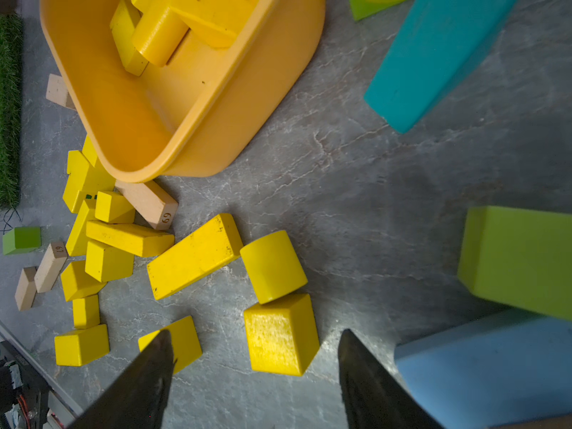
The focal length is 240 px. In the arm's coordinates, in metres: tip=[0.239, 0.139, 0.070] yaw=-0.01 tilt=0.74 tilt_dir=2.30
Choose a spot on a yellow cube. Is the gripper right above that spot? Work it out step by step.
Yellow cube: pixel (281, 334)
Where the gripper would land: (285, 320)
Error right in the image ≈ -0.002 m
Error up in the image ≈ -0.007 m
Image right, in the arm's axes = (cos(yaw), sin(yaw)) = (cos(-0.01), sin(-0.01)) = (1.000, -0.010)
Image up, in the arm's axes = (-sin(yaw), cos(yaw)) = (0.010, 1.000)
Move = error right × image right + error up × image up = -0.002 × (1.000, -0.010) + (-0.007) × (0.010, 1.000) = (-0.002, -0.007) m
New position = tip + move = (0.239, 0.139) + (-0.002, -0.007) = (0.237, 0.132) m
Distance to move = √((-0.002)² + (-0.007)²) = 0.007 m
Lined up (within 0.02 m)? 0.007 < 0.02, so yes
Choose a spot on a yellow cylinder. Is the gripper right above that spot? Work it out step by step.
Yellow cylinder: pixel (273, 265)
Where the gripper would land: (285, 320)
Error right in the image ≈ -0.008 m
Error up in the image ≈ 0.024 m
Image right, in the arm's axes = (cos(yaw), sin(yaw)) = (cos(-0.01), sin(-0.01)) = (1.000, -0.010)
Image up, in the arm's axes = (-sin(yaw), cos(yaw)) = (0.010, 1.000)
Move = error right × image right + error up × image up = -0.008 × (1.000, -0.010) + 0.024 × (0.010, 1.000) = (-0.008, 0.024) m
New position = tip + move = (0.239, 0.139) + (-0.008, 0.024) = (0.231, 0.163) m
Distance to move = √((-0.008)² + 0.024²) = 0.025 m
Lined up (within 0.02 m)? 0.025 ≥ 0.02, so no
